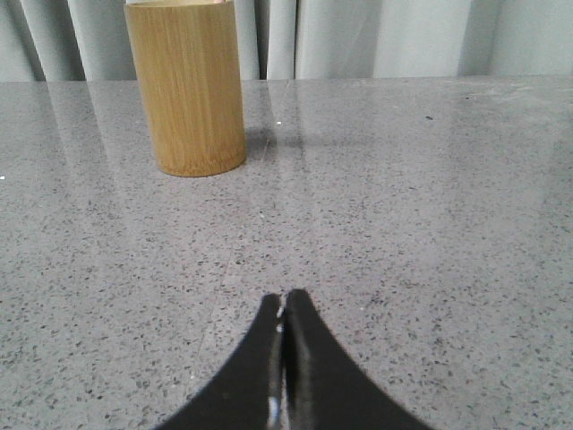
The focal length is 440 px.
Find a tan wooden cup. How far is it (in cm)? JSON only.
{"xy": [183, 39], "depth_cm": 30.9}
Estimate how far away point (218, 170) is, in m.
0.36
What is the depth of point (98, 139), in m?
0.45
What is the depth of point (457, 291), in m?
0.23
